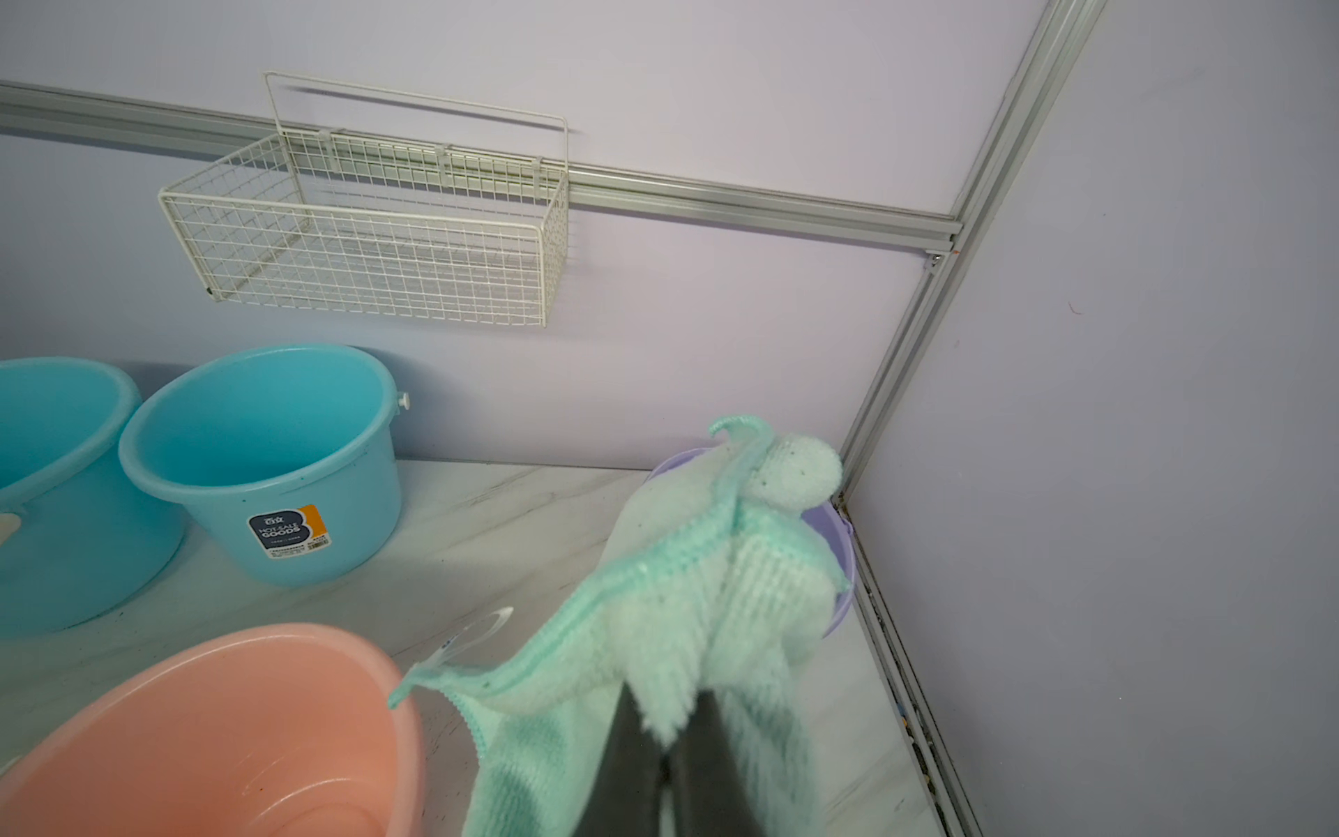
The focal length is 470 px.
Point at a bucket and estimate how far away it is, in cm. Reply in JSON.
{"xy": [258, 440], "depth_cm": 55.4}
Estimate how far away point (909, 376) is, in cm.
65.1
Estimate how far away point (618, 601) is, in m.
0.080
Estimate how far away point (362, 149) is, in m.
0.445
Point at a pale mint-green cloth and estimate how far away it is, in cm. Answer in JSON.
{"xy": [667, 643], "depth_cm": 7.4}
